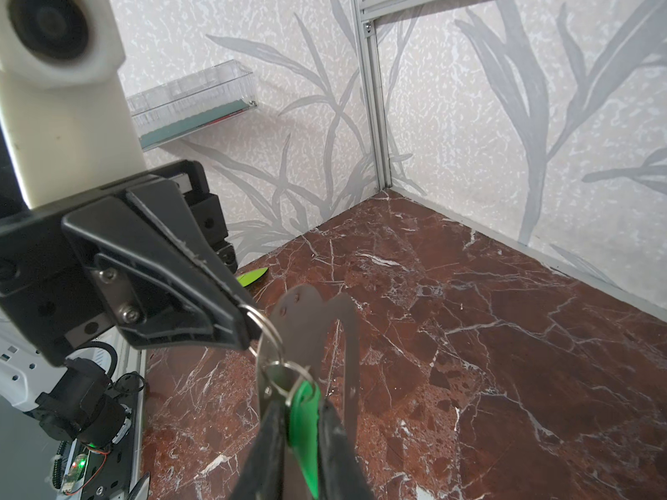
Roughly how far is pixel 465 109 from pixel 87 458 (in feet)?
2.822

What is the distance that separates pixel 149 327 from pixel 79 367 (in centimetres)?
40.4

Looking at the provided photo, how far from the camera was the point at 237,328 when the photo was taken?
86 millimetres

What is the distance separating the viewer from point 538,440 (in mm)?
341

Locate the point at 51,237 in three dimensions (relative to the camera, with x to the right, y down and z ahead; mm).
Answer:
(-106, -4, 93)

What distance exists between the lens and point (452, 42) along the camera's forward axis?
526 millimetres

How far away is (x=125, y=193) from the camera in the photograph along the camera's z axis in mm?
110

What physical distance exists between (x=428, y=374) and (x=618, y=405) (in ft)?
0.624

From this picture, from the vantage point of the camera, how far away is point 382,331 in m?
0.481

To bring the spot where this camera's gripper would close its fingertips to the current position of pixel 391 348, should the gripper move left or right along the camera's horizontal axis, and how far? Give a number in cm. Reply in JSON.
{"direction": "right", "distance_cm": 10.0}

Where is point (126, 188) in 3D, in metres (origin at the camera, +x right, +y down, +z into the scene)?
(-0.088, -0.025, 0.110)

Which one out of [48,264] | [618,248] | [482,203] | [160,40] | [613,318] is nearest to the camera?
[48,264]

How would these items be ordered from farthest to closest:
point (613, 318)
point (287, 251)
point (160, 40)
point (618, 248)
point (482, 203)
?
point (287, 251) > point (482, 203) > point (160, 40) > point (618, 248) > point (613, 318)

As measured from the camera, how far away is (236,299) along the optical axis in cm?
9.0

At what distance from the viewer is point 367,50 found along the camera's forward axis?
674 millimetres

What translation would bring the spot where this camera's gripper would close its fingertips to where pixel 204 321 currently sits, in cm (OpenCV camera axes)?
(-3.3, -2.7, 0.4)

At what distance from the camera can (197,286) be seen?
3.47 inches

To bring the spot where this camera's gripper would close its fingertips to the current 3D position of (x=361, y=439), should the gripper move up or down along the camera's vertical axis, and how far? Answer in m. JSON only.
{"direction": "down", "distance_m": 0.177}

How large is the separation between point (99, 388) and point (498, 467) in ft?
1.728

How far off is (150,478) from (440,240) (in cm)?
62.8

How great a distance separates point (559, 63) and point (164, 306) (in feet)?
1.784

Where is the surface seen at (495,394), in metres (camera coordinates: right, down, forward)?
(0.199, 0.170, 0.382)

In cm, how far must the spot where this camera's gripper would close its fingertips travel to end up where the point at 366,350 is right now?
38.7

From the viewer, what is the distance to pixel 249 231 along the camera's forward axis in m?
0.746

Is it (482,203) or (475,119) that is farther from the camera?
(482,203)

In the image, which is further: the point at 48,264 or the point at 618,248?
the point at 618,248
